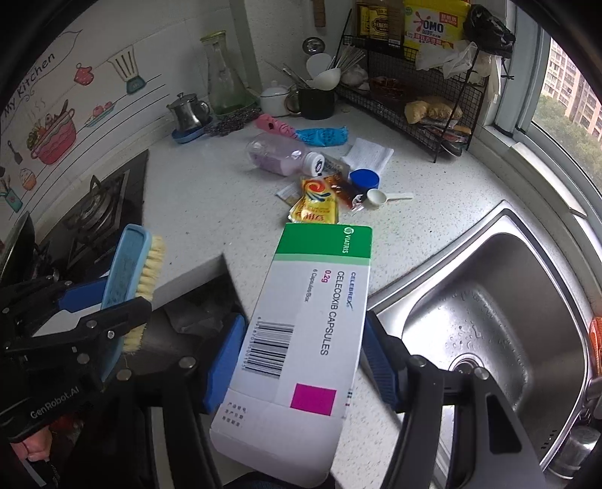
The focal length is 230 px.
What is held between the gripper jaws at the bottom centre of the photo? The gripper is holding a white and green box of Celebrex celecoxib capsules.
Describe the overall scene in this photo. This is a kitchen with a speckled pale countertop, a stainless steel basin by a window and a stove on the left. Assorted packets, containers and a wire rack sit on the counter, and the wall has kitchen-themed decals. Black robotic grippers reach in from the bottom and left of the view.
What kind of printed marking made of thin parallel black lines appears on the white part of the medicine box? A black barcode is printed on the white part of the box.
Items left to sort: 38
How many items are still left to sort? 38 items
What depth would a depth sensor at the camera report for point 346,69 (mm)? ~415 millimetres
Estimate the camera's range to the steel sink at 489,319. (in mm) ~367 millimetres
